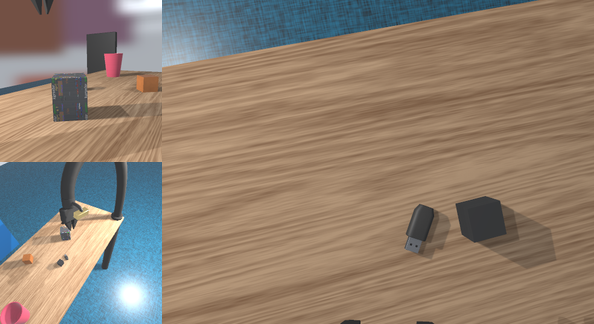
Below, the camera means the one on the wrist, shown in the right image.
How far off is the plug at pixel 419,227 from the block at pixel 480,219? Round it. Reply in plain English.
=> Just about 5 centimetres.
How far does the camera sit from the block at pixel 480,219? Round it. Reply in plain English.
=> That's 32 centimetres.
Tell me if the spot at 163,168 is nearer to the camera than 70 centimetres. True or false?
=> true
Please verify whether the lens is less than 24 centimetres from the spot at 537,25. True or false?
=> false
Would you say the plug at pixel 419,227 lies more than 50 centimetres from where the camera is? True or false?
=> false
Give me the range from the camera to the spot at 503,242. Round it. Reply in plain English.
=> Maybe 35 centimetres.
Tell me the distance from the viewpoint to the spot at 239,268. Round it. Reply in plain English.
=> Around 32 centimetres.
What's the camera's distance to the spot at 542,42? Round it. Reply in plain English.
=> Its depth is about 35 centimetres.
